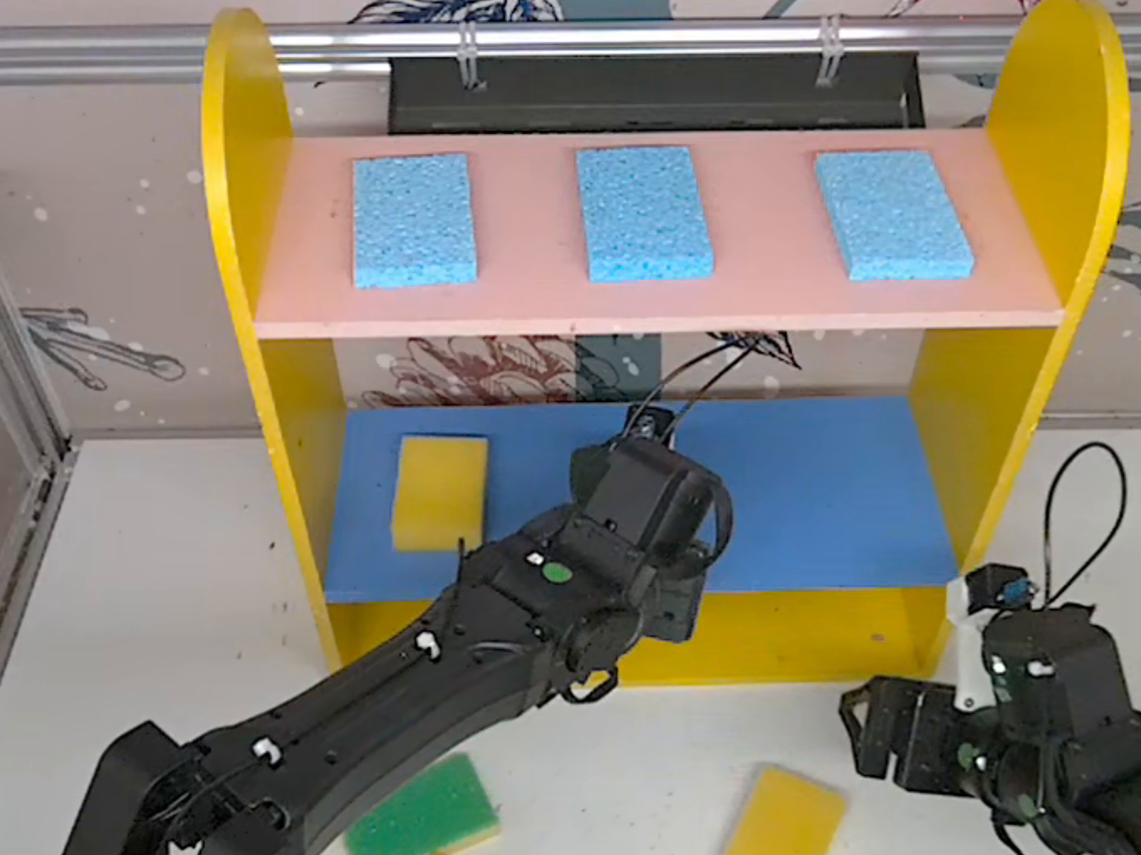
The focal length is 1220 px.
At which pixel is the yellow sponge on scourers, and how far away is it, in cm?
(779, 839), 96.2 cm
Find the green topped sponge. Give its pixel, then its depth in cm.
(445, 808), 95.2 cm
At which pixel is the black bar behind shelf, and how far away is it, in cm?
(447, 93), 93.2 cm
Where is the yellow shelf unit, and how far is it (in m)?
(858, 332), 1.210 m
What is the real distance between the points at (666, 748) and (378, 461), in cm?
33.5
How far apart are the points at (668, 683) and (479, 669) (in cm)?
46.3
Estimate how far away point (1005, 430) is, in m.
0.818
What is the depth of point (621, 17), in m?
0.967
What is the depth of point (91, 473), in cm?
122.1
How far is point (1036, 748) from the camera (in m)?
0.641
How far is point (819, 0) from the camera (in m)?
0.950
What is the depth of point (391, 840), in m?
0.933
